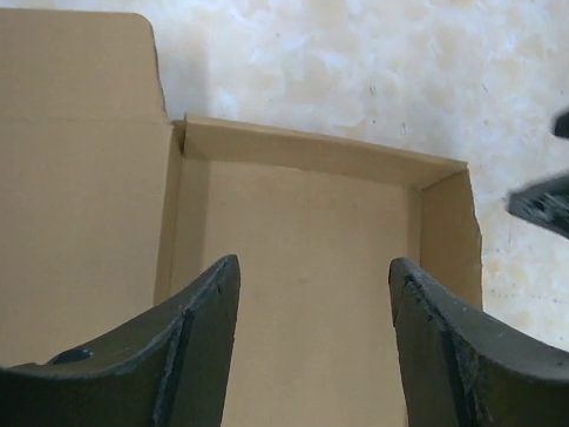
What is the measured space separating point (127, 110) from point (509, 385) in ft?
0.768

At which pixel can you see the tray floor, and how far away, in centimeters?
(311, 210), 32.5 centimeters

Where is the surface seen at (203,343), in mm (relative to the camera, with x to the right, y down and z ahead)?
(-18, 29, 106)

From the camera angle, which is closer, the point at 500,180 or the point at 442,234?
the point at 442,234

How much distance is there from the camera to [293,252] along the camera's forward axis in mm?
318

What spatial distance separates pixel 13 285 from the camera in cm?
23.0

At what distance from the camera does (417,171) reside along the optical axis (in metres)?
0.308

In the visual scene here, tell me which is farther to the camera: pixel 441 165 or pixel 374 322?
pixel 374 322

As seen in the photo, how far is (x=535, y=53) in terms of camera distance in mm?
394

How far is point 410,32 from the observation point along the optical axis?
0.365 metres

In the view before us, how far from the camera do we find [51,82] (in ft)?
0.796

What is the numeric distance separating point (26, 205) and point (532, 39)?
0.416 metres

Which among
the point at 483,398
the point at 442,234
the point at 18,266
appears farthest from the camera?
the point at 442,234

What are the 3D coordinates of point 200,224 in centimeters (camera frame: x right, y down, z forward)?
(-5.5, 0.7, 30.6)

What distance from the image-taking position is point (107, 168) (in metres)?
0.243

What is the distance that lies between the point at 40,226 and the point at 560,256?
37.9 centimetres

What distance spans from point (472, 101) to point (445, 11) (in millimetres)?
81

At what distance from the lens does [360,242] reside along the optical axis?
0.330 meters
